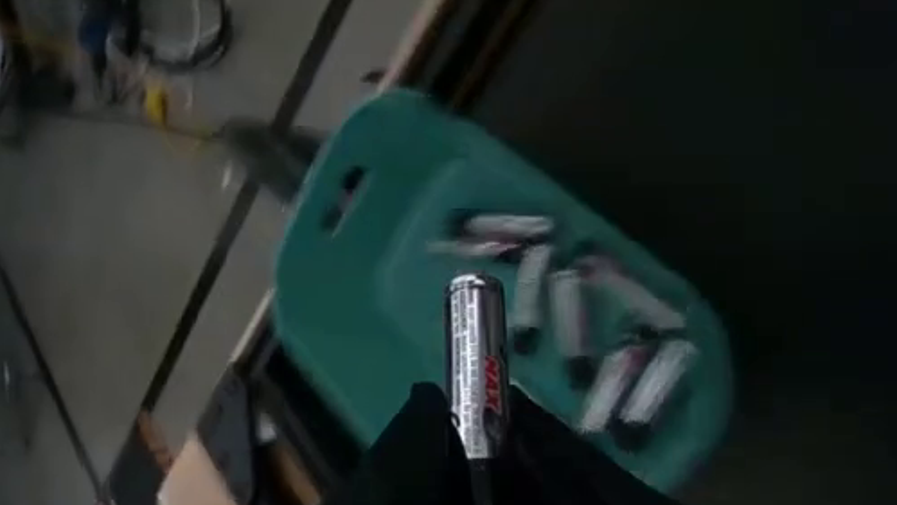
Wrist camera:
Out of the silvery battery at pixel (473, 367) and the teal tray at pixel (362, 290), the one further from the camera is the teal tray.
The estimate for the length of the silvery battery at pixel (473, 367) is 3 centimetres.
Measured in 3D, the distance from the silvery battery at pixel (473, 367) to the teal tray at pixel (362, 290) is 17 centimetres.
